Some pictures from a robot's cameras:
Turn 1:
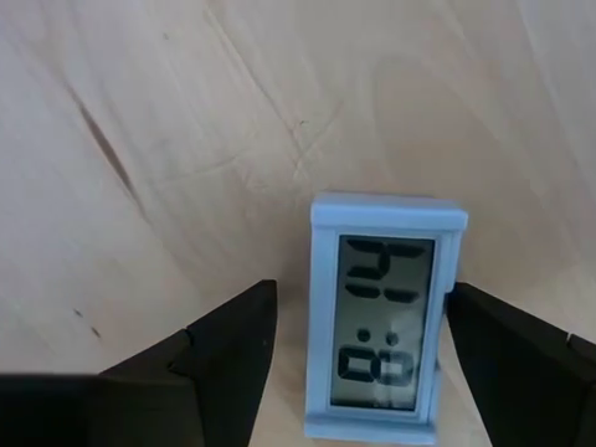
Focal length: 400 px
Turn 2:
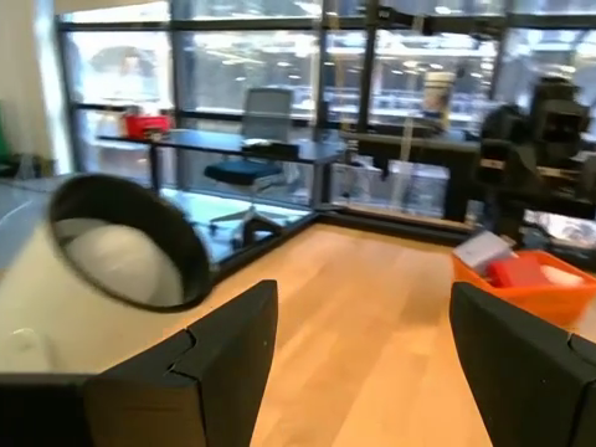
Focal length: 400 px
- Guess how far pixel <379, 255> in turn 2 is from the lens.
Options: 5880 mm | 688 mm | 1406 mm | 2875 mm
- 688 mm
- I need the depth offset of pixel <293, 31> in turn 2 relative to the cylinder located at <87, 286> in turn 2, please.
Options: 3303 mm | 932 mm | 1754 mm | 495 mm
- 3303 mm
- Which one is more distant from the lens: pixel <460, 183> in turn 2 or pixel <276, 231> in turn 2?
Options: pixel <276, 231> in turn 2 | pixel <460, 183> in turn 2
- pixel <460, 183> in turn 2
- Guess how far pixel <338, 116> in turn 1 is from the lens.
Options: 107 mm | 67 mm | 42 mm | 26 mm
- 107 mm
